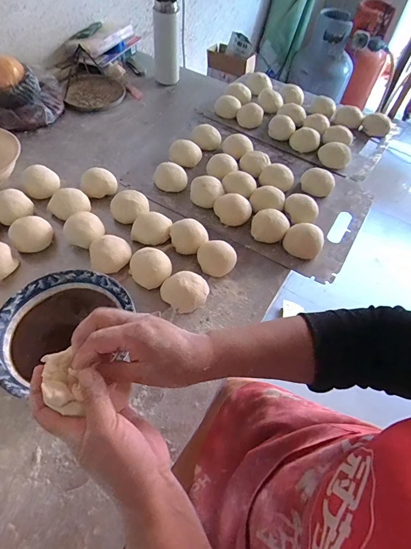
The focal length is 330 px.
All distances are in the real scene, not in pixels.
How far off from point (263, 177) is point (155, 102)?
16.15 inches

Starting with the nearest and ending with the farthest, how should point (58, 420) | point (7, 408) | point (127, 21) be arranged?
point (58, 420) → point (7, 408) → point (127, 21)

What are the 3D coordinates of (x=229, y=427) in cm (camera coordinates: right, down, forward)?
(4.6, 28.9, 62.6)

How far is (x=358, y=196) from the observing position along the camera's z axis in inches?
27.61

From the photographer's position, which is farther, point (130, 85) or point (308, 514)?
point (130, 85)

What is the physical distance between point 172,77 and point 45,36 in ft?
1.045

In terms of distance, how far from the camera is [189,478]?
1.875ft

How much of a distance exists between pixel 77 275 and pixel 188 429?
25.5 centimetres

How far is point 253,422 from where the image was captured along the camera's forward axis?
57.1 cm

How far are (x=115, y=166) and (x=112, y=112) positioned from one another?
0.721 feet

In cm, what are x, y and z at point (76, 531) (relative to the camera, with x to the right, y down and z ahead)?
(-13.3, 26.4, 34.1)

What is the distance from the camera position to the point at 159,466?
0.273 metres

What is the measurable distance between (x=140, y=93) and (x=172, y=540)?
3.034 ft

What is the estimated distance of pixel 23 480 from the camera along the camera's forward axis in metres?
0.365

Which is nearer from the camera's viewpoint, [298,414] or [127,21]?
[298,414]

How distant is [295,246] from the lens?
1.878 ft

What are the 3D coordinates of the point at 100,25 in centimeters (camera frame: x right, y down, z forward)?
(-28.1, -66.5, 88.5)

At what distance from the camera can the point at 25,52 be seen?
784 mm

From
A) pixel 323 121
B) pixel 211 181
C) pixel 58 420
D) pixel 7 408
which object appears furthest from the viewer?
pixel 323 121

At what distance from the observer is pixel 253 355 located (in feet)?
1.087

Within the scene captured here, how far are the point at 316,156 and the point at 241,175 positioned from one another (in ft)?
0.739

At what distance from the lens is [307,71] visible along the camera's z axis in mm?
1962
